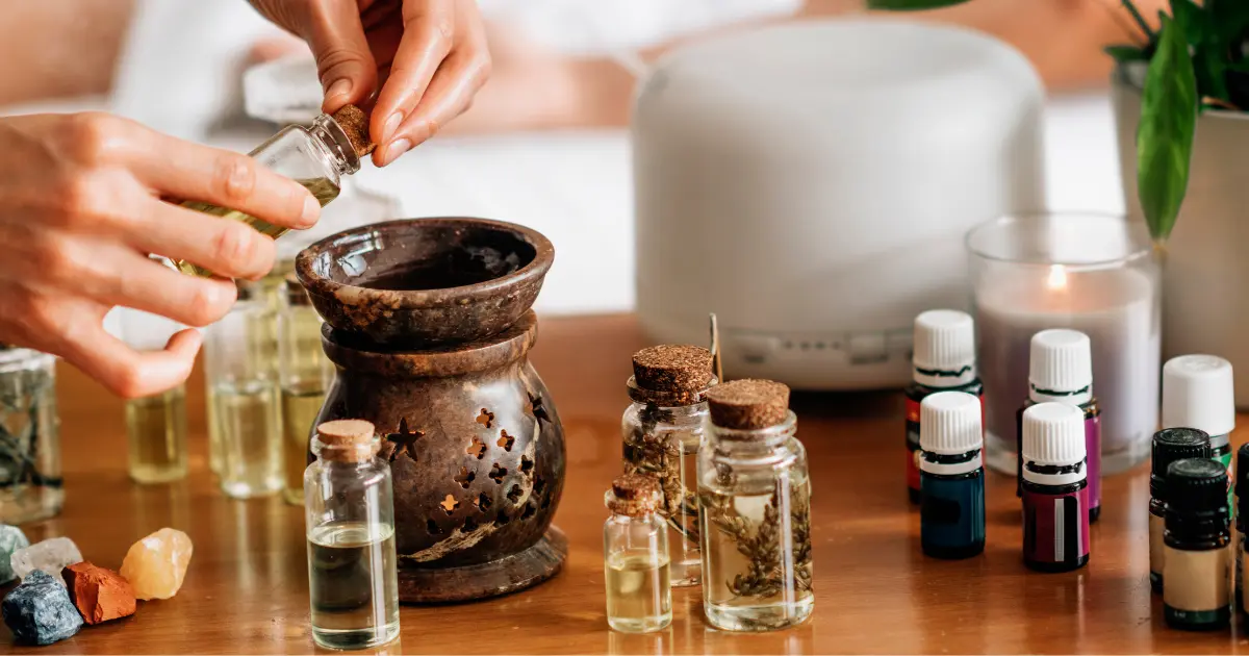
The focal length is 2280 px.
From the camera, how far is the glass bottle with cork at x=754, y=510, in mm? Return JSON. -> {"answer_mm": 735}
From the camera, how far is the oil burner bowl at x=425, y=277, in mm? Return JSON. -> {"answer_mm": 807}
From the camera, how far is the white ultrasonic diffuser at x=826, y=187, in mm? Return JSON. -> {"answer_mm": 904}
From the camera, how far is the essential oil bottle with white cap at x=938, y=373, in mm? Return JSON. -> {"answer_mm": 846}
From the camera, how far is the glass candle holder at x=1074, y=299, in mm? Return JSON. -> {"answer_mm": 861}
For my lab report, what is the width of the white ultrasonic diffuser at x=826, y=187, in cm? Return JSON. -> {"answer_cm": 15.4}
